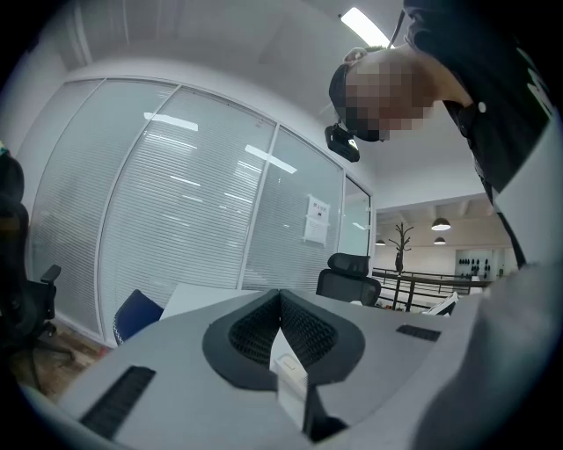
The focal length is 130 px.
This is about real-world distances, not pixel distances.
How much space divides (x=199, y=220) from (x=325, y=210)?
1202 mm

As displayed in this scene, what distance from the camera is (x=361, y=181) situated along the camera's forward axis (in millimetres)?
1908

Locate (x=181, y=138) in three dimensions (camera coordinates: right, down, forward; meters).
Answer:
(-0.740, -0.666, 0.771)

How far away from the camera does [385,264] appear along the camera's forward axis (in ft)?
12.497

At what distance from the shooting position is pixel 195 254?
2.641 ft

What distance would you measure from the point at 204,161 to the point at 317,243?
1.248 m

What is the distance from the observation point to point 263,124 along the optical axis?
3.682 ft

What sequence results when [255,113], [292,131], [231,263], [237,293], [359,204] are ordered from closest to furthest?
[237,293]
[231,263]
[255,113]
[292,131]
[359,204]

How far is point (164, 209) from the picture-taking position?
0.722 m

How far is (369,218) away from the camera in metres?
2.041

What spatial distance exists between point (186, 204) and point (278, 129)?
43.79 inches

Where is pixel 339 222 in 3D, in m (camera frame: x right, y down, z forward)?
(0.730, -0.030, 1.519)

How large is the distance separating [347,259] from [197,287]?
108.2cm

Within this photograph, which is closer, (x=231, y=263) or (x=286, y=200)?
(x=231, y=263)

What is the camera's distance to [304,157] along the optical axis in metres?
1.328

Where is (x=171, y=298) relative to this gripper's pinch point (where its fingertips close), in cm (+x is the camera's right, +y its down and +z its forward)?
(-54.4, 31.6, 40.1)

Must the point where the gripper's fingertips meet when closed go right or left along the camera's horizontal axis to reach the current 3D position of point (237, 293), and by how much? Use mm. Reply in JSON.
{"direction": "left", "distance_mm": 285}

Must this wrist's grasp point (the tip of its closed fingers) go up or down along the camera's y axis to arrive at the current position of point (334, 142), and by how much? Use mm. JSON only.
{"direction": "up", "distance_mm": 217}

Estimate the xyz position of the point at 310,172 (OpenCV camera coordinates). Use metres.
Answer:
(0.336, -0.565, 1.345)

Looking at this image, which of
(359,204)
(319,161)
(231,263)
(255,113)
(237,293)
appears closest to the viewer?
(237,293)

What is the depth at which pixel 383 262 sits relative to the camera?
3.886m

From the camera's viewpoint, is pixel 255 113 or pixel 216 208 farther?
pixel 255 113

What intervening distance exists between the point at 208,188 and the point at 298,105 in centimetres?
158.0

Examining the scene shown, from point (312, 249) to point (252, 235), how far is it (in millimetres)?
633

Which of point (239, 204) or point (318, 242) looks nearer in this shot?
point (239, 204)

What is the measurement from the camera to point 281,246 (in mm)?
1120

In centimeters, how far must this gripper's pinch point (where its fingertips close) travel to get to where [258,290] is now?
101.2
